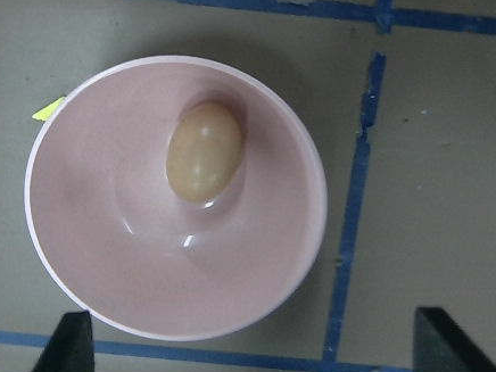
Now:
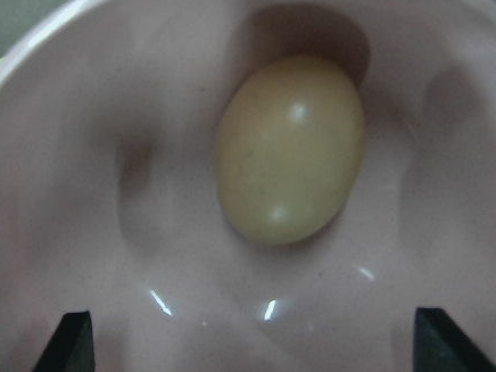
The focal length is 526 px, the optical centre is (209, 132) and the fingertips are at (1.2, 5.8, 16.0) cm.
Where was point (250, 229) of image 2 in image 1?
[181, 193]
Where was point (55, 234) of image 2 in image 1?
[81, 190]
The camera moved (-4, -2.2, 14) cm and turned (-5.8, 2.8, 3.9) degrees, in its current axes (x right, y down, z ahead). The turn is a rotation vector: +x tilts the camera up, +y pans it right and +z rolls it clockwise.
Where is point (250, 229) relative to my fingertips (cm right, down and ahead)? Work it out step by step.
In image 1: (181, 193)
Lens distortion: small
Without the rotation = (181, 193) rotated by (5.8, -2.8, -3.9) degrees = (158, 142)
Disparity in x = 158 - 250 = -92 px
Pixels from centre = 158 - 209 = -51 px
Depth = (focal length * move right - pixels from centre * move ahead) / disparity = (526 * (-4) - (-51) * 14) / (-92) = (-2104 - (-714)) / (-92) = -1390 / (-92) = 15.1 cm
Right of the camera = (x - centre x) * depth / focal length = (250 - 209) * 15.1 / 526 = 1.2 cm
Down from the camera = (y - centre y) * depth / focal length = (229 - 132) * 15.1 / 526 = 2.8 cm
Offset = (right, down, depth) - fingertips = (1.2, 2.8, 15.1) - (1.2, 5.8, 16.0) = (0.0, -3.0, -0.9) cm
Is that point where the fingertips would close? no
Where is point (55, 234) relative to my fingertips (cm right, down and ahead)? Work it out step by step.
In image 1: (81, 190)
Lens distortion: small
Without the rotation = (81, 190) rotated by (5.8, -2.8, -3.9) degrees = (57, 146)
Disparity in y = 146 - 234 = -88 px
Pixels from centre = 146 - 132 = 14 px
Depth = (focal length * move down - pixels from centre * move ahead) / disparity = (526 * (-2.2) - 14 * 14) / (-88) = (-1157.2 - 196) / (-88) = -1353.2 / (-88) = 15.4 cm
Right of the camera = (x - centre x) * depth / focal length = (55 - 209) * 15.4 / 526 = -4.5 cm
Down from the camera = (y - centre y) * depth / focal length = (234 - 132) * 15.4 / 526 = 3.0 cm
Offset = (right, down, depth) - fingertips = (-4.5, 3.0, 15.4) - (1.2, 5.8, 16.0) = (-5.7, -2.8, -0.6) cm
Is that point where the fingertips would close? no
